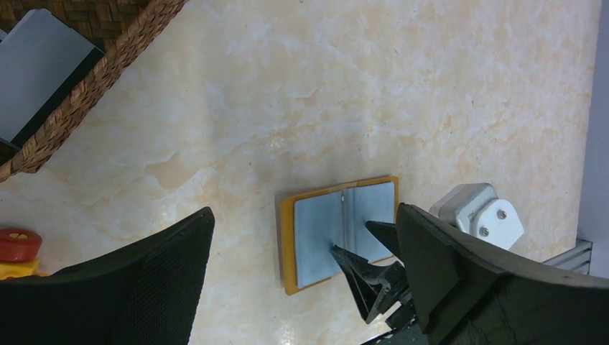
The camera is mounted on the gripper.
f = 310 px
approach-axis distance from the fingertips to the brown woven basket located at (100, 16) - 150 millimetres
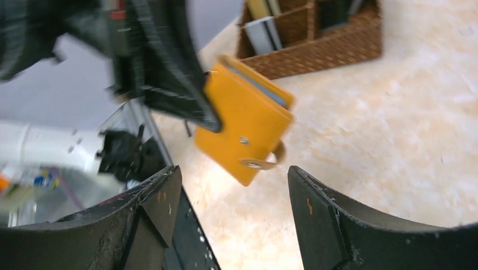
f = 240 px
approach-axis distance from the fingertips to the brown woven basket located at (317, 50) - 309 millimetres
